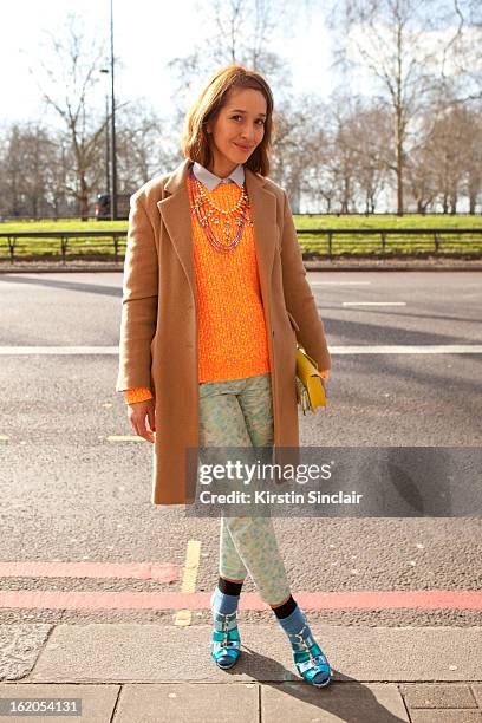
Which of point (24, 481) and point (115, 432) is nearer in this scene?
point (24, 481)

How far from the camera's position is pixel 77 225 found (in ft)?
99.8

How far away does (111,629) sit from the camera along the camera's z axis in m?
2.92

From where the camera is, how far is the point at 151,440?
2.59 metres

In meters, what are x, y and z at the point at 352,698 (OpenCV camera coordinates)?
(0.33, 1.01, 2.48)

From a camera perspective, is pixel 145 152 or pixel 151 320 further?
pixel 145 152

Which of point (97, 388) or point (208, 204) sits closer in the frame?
point (208, 204)

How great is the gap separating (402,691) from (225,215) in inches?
60.1

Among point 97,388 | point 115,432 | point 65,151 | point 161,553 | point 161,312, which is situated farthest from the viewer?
point 65,151

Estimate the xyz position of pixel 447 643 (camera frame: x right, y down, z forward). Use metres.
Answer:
(0.70, 0.95, 2.82)

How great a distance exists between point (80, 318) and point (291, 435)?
26.9ft

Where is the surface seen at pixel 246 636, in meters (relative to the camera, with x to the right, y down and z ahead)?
(0.02, 0.95, 2.88)

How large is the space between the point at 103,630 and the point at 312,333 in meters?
1.27

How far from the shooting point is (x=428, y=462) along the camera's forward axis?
4.92 m

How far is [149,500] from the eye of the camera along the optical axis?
14.3 ft

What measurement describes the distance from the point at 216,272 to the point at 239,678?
49.8 inches

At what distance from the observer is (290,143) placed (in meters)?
39.8

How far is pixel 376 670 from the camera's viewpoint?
8.66 feet

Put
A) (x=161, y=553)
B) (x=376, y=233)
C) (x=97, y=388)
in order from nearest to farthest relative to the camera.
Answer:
(x=161, y=553) → (x=97, y=388) → (x=376, y=233)

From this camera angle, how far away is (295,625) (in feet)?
8.68

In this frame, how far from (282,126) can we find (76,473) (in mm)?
33803

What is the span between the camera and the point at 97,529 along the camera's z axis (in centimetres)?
398

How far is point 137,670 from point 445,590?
4.41 feet
